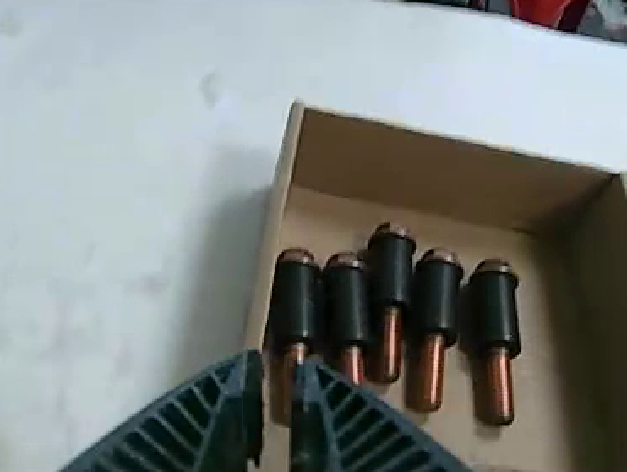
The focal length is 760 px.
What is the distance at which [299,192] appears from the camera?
13.82 inches

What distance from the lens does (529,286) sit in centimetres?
34.2

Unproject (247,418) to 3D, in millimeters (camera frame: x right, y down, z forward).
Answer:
(-11, 30, 123)

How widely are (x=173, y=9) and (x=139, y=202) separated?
151 millimetres

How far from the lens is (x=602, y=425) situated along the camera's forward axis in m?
0.298

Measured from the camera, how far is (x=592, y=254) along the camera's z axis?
0.338 m

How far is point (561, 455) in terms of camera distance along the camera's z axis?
285 millimetres

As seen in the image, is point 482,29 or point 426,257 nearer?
point 426,257

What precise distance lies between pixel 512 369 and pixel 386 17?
244 millimetres

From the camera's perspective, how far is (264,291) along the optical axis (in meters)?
0.258

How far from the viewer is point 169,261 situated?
31.4 centimetres

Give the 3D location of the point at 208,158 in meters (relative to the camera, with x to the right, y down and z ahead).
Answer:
(-0.049, -0.037, 0.359)

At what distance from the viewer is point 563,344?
0.323 metres

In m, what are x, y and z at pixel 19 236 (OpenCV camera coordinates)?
(-0.119, 0.000, 0.309)

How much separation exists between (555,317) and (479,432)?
75 mm

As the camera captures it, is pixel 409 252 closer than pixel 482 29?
Yes

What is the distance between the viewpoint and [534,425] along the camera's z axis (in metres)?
0.292

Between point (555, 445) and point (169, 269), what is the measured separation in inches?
6.52

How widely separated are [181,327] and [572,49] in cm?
33.2

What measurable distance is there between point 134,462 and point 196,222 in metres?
0.234

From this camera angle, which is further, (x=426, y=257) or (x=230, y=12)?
(x=230, y=12)
